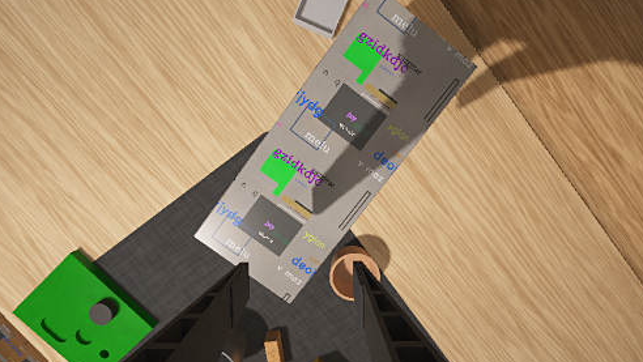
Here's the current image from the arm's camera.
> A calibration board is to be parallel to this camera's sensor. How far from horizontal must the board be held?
11 deg
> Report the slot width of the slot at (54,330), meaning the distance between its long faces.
21 millimeters
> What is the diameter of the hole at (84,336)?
25 millimeters
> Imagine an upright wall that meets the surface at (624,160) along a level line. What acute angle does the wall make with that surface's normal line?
90 deg
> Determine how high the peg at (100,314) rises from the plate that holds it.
9 millimeters
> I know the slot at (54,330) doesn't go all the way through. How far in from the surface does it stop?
4 millimeters
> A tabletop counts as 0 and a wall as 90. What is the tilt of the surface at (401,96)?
0 deg
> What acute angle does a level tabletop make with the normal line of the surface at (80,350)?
89 deg
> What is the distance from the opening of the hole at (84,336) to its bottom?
5 millimeters
